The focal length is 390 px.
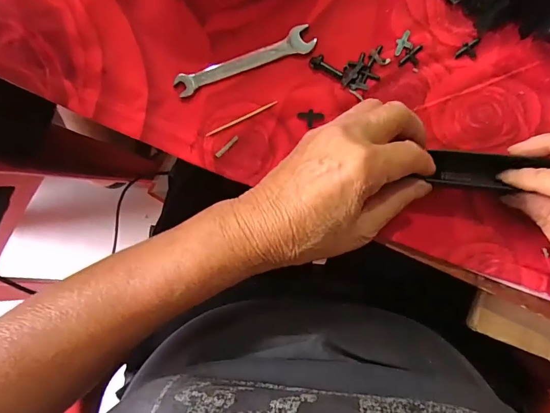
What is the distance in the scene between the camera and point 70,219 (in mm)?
1034

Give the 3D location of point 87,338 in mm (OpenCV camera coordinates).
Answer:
(-104, 73, 217)

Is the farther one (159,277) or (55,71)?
(55,71)

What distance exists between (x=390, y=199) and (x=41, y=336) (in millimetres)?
220

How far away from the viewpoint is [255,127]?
1.008 feet

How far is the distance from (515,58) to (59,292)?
0.35 meters

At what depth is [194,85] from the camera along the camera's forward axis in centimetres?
31.6

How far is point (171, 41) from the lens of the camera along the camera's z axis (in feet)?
1.05

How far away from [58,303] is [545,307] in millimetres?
329

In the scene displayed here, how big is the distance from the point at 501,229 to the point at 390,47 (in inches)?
6.36

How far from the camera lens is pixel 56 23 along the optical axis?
1.054 feet

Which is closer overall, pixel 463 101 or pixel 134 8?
pixel 463 101

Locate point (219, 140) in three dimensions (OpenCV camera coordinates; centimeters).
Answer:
(-4.5, -5.3, 31.2)

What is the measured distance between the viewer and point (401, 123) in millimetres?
247

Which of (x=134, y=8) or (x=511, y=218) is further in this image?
(x=134, y=8)

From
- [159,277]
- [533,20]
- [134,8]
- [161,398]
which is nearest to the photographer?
[161,398]

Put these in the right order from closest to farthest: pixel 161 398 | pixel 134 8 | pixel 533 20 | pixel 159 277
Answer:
pixel 161 398 < pixel 159 277 < pixel 533 20 < pixel 134 8

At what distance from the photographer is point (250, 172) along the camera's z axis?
0.31m

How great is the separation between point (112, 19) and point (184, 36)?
64mm

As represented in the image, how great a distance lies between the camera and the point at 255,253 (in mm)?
230

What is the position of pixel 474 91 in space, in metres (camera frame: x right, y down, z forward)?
(0.150, -0.086, 0.289)

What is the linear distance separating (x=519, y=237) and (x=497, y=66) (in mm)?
128

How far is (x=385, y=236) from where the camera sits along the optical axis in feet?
0.97
